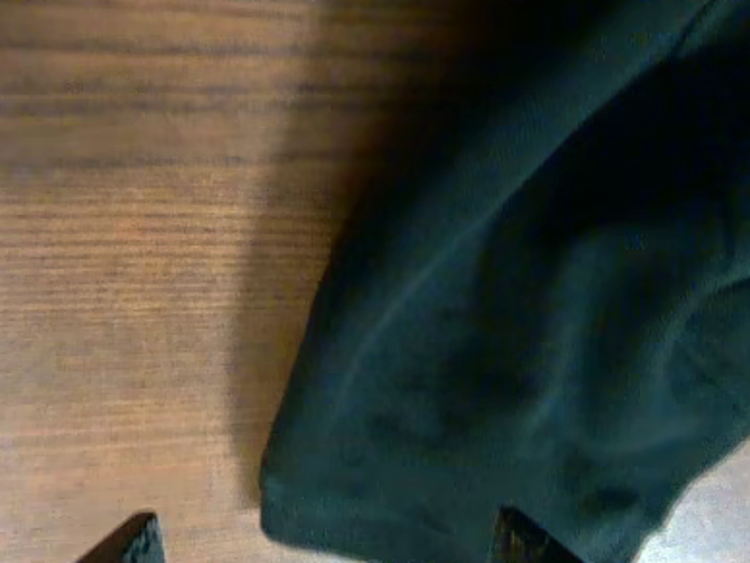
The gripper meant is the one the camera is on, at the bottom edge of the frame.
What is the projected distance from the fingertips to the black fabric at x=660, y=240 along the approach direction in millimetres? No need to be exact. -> 78
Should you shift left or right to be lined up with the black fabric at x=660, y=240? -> right
